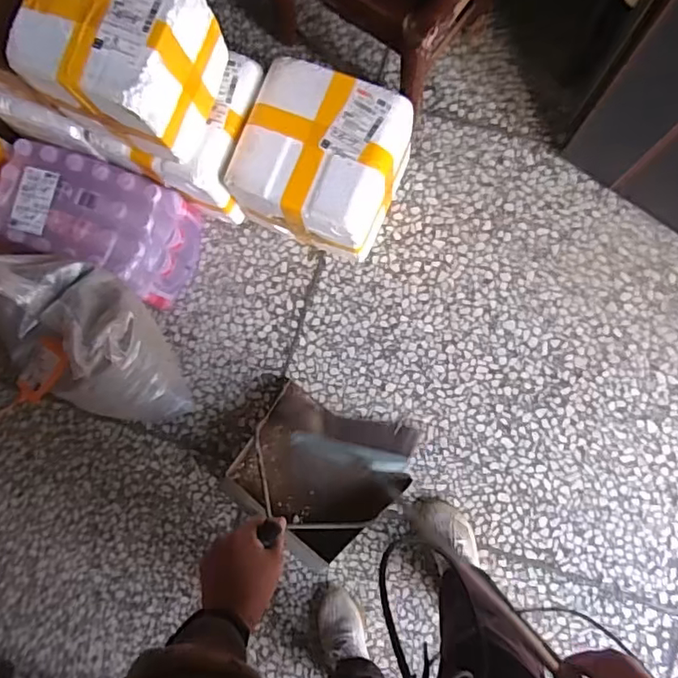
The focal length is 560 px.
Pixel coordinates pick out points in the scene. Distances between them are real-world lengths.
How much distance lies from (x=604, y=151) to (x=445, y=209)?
332 millimetres

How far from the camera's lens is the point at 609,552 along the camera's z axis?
1152 millimetres

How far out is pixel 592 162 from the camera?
3.982 feet

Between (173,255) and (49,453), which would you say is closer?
(173,255)

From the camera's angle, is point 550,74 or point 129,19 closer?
point 129,19

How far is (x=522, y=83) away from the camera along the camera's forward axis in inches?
49.82

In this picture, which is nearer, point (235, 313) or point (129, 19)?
point (129, 19)

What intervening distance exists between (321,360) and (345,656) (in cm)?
60.5

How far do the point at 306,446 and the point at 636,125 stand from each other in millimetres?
888

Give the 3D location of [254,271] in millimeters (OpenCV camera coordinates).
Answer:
(-194, -151, 1281)

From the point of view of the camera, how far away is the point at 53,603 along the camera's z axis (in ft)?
4.071

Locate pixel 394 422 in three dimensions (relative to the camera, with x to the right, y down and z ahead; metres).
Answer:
(0.118, 0.183, 1.221)

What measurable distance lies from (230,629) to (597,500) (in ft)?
3.012

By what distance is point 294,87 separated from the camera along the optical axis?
3.354 ft

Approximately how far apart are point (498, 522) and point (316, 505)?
1.263 feet

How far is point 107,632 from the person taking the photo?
1223 mm

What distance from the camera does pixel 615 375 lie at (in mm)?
1192

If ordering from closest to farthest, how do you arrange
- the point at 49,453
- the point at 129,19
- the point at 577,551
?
the point at 129,19
the point at 577,551
the point at 49,453

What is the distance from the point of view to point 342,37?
4.212ft

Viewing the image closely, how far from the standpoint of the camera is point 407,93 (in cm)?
105.9

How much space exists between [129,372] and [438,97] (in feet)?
2.907

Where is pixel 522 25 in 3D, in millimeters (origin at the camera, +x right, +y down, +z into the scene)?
(380, -653, 1218)

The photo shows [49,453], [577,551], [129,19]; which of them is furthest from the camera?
[49,453]
